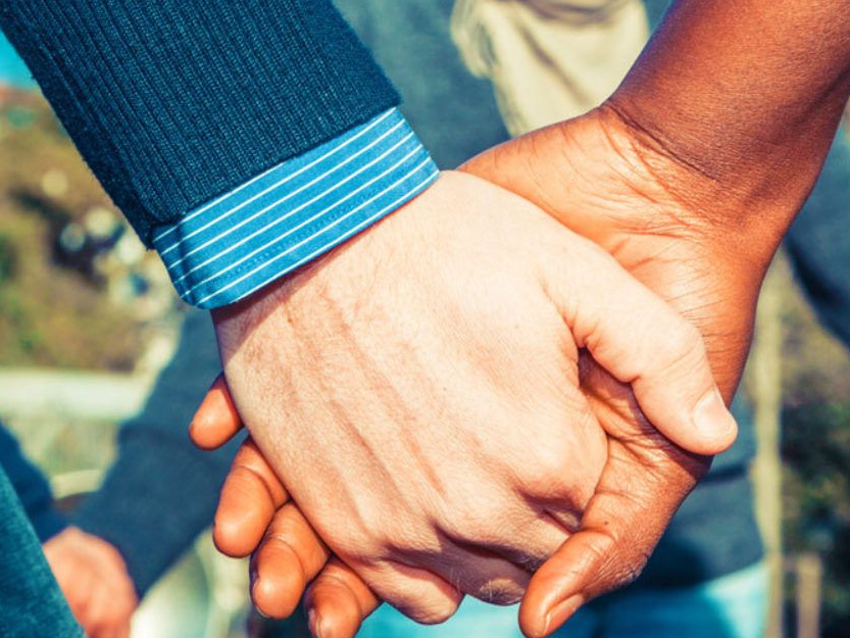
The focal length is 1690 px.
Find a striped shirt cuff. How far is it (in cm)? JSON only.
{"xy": [293, 211], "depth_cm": 48.1}
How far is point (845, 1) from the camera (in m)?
0.514
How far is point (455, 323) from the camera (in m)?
0.493
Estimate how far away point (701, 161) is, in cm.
52.8
